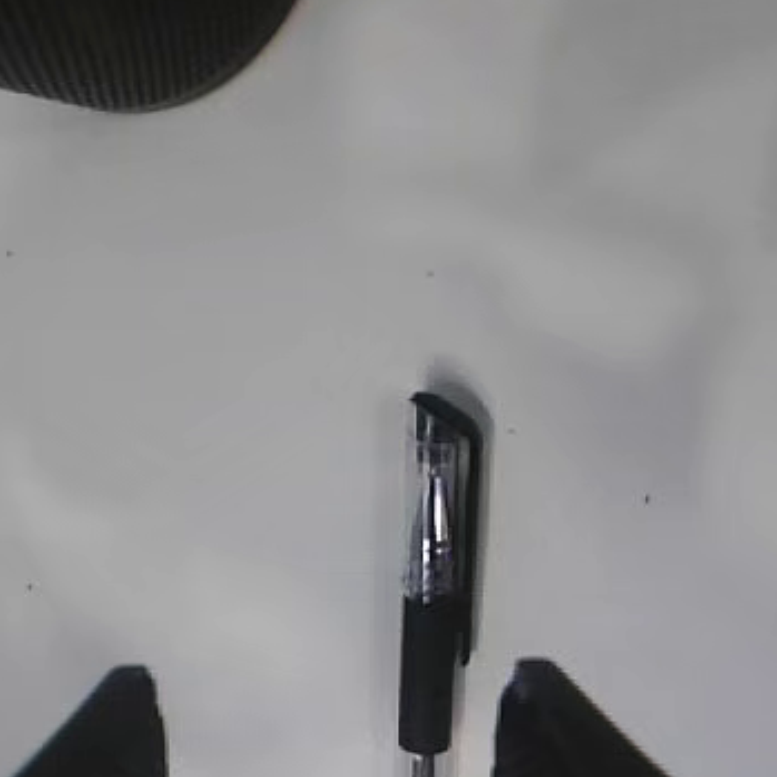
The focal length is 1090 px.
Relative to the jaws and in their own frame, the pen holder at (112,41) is 30 millimeters to the left, 63 millimeters up and 83 millimeters forward.
